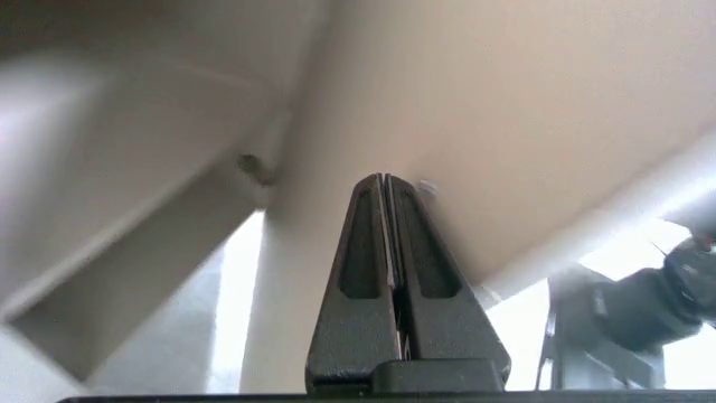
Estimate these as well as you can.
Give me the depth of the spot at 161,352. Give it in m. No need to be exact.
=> Roughly 0.61 m.
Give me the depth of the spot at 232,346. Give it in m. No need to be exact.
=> Roughly 0.66 m.
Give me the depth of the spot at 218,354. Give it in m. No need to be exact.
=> Roughly 0.64 m.
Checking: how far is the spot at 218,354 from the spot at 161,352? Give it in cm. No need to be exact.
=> Best guess: 9 cm.
